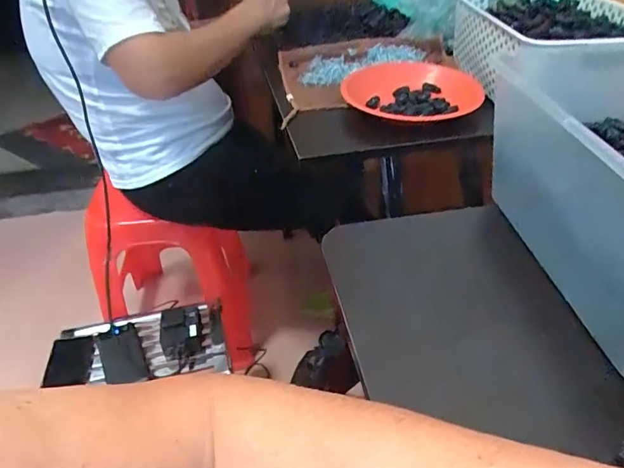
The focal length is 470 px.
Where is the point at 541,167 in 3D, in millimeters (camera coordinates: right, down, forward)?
(204, -60, 420)

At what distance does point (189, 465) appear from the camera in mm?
244

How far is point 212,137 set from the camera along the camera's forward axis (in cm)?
98.2

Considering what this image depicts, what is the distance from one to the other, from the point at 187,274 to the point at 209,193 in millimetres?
653

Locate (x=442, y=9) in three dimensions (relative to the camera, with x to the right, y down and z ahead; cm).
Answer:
(23.8, -41.0, 86.0)

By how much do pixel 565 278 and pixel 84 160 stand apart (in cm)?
203.7

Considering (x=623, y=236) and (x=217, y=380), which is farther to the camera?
(x=623, y=236)

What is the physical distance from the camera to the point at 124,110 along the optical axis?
818 millimetres

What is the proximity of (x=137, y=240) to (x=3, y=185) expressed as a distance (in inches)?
43.14

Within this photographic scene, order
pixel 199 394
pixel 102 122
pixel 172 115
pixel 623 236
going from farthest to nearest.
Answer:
pixel 172 115
pixel 102 122
pixel 623 236
pixel 199 394

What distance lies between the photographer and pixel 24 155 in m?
2.00

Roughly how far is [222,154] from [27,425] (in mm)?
763

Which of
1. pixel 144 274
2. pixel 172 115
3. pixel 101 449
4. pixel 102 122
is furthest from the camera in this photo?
pixel 144 274

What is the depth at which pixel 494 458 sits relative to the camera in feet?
0.72

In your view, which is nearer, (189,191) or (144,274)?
(189,191)

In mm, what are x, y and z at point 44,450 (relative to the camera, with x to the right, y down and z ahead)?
(-110, 89, 194)

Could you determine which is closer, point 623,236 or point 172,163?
point 623,236

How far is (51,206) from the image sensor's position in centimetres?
174.5

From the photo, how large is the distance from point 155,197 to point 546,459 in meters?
0.85

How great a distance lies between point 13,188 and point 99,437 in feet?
6.15

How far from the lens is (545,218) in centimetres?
42.4

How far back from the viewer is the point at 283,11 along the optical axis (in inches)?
36.98

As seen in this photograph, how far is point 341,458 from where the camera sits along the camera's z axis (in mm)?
238
